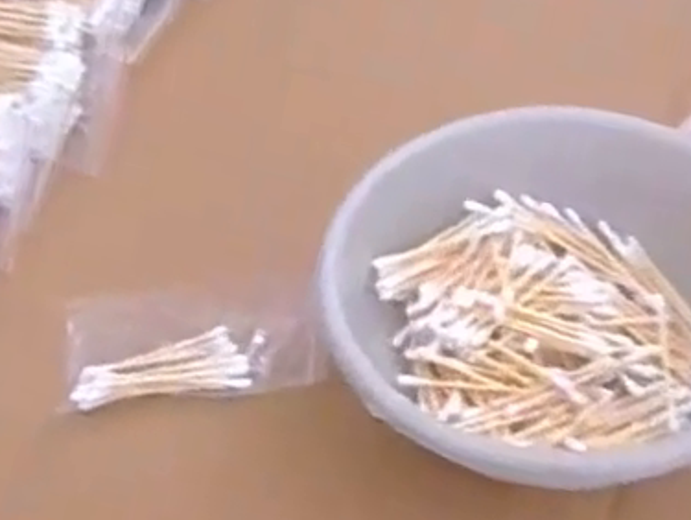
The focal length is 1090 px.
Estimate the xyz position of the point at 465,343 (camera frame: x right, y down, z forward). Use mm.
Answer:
(51, 36, 469)

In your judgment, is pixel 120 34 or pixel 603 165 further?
pixel 120 34

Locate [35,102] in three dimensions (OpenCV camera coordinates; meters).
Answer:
(-0.164, -0.083, 0.583)

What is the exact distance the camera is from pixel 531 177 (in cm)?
51.3

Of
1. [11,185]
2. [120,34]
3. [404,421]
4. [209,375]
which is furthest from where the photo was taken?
[120,34]

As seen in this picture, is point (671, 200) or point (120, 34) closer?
point (671, 200)

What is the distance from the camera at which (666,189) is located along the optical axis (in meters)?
0.506

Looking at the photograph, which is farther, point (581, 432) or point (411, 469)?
point (411, 469)

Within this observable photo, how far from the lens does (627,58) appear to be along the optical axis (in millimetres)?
728

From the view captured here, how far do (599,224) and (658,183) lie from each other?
33 millimetres

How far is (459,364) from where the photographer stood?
0.471 metres

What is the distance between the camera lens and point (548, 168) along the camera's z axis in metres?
0.510

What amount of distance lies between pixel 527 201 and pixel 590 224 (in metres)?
0.031

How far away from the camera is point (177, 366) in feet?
1.607

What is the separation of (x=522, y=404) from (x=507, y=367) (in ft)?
0.065

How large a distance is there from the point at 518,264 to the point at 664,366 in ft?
0.260

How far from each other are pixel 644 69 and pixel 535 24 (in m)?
0.078

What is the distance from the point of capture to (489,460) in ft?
1.360

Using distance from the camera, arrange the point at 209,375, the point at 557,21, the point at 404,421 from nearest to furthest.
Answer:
the point at 404,421, the point at 209,375, the point at 557,21

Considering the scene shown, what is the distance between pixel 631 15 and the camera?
0.720 m

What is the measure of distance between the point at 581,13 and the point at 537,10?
2.9 cm

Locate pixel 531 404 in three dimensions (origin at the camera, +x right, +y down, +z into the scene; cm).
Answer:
(7.8, 6.0, 45.4)

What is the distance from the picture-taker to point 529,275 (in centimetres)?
48.9
